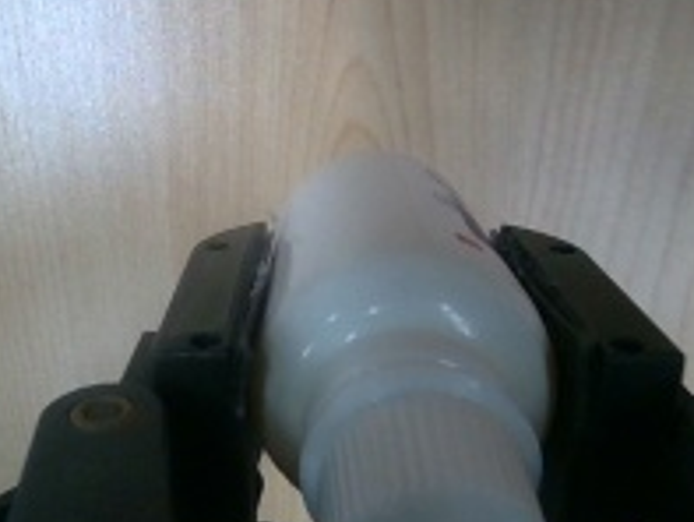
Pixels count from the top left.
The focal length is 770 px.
From this vantage point, how far off is the spot at pixel (329, 340) in meters?
Answer:
Approx. 0.078 meters.
0.03 meters: is the spot at pixel (311, 357) farther than that from the camera? True or false?
Answer:
True.
What's the distance from my viewpoint to the spot at pixel (40, 156) in meters?
Answer:
Approx. 0.182 meters.
